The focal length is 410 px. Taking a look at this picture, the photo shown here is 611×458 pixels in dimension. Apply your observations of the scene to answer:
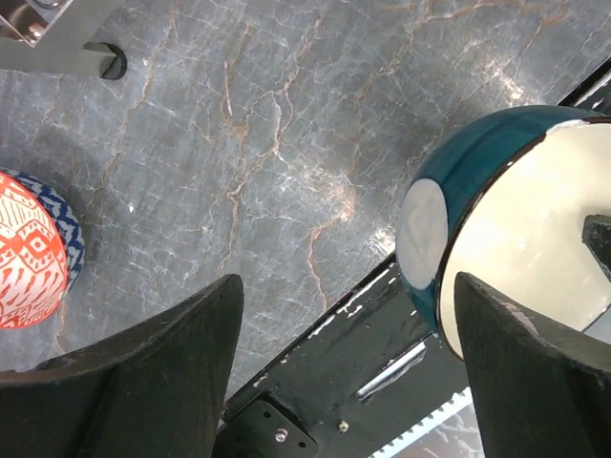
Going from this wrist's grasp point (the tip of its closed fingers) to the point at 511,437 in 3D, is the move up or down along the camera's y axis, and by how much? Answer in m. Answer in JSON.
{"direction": "down", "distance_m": 0.029}

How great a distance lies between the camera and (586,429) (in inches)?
2.33

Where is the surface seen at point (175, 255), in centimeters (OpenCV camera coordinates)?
(-9.9, 2.0, 33.0)

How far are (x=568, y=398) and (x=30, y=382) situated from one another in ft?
0.265

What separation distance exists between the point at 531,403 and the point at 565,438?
0.52 inches

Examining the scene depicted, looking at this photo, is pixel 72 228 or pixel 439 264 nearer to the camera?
pixel 439 264

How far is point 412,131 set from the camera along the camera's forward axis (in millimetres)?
263

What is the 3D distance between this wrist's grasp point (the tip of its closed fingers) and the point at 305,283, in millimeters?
167

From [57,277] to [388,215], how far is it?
0.838ft

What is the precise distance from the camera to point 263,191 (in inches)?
11.75

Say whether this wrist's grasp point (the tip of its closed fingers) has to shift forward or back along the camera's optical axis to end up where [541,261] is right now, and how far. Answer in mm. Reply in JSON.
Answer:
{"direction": "forward", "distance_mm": 47}

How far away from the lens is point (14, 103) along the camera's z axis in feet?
1.049

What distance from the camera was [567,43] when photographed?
22.8cm

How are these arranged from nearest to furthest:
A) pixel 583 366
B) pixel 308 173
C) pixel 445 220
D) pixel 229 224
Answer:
pixel 583 366 → pixel 445 220 → pixel 308 173 → pixel 229 224

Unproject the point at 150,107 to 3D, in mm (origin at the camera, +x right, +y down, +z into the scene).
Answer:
(-106, -84, 298)

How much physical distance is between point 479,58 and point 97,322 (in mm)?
356

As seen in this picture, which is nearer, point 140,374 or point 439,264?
point 140,374

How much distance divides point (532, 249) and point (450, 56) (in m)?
0.129

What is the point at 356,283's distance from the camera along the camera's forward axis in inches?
12.07

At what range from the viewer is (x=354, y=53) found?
0.258 m

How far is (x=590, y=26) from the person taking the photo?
0.223 m

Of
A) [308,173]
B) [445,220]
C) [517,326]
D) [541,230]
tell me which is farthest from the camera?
[308,173]

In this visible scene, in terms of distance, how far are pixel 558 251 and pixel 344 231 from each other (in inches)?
5.56

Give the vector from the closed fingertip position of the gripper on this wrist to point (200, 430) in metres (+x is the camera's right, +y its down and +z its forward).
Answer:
(-0.042, 0.033, -0.040)

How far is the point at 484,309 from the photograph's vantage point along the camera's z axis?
0.351 ft

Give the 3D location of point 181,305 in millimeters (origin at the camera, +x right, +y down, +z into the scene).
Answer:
(-32, 20, 114)

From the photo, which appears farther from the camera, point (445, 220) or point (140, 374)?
point (445, 220)
